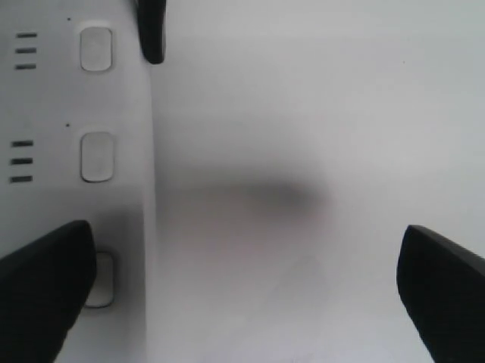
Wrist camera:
the switch camera distance - 11.7 cm
horizontal and vertical end effector correction for the switch - left: 4.5 cm / down: 0.1 cm
